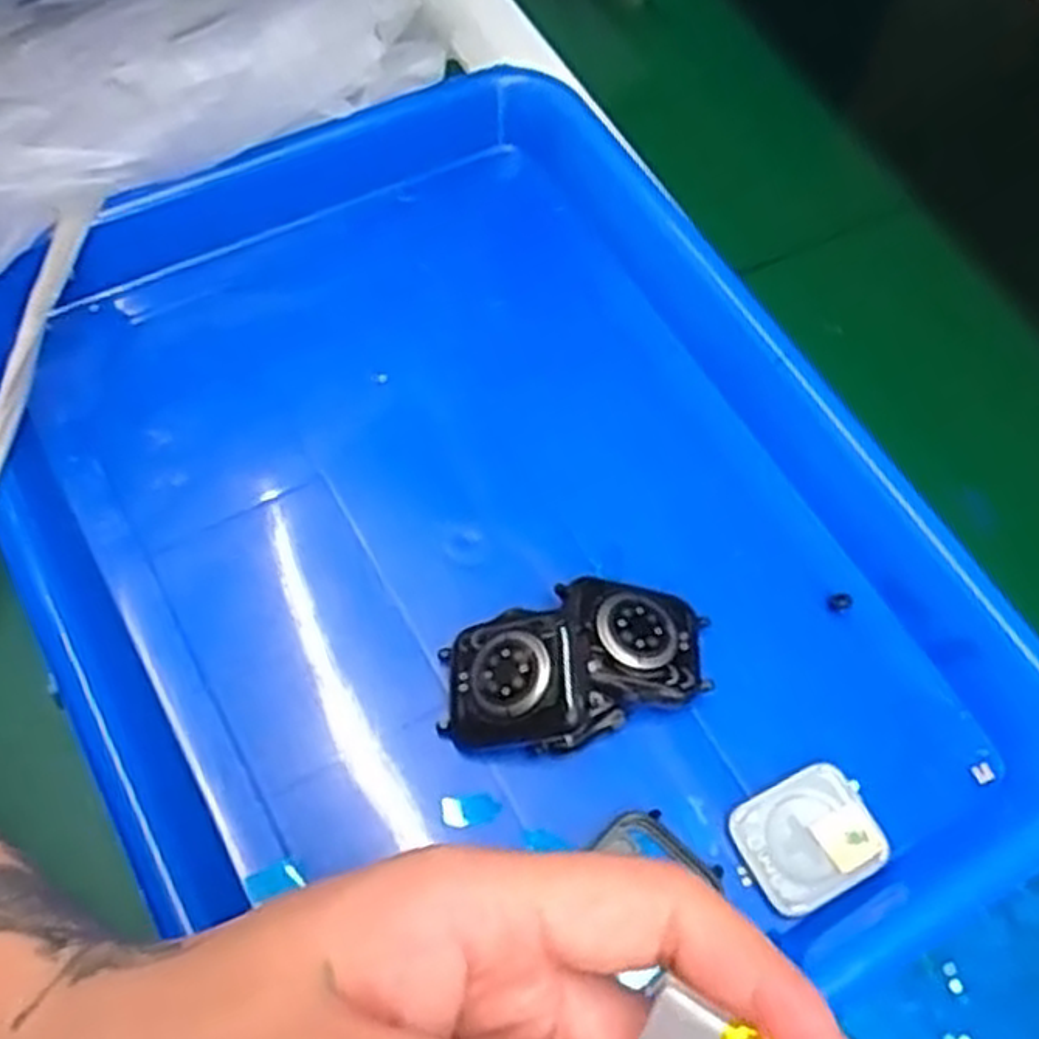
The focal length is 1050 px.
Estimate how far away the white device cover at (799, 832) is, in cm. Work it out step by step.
Opposite edges: (748, 873), (866, 803)
Actual size: about 3.9 cm
Size in pixels = sqrt((866 - 748)^2 + (873 - 803)^2) = 137 px
Distance = focal length * actual size / size in pixels = 1050 * 3.9 / 137 = 29.9 cm
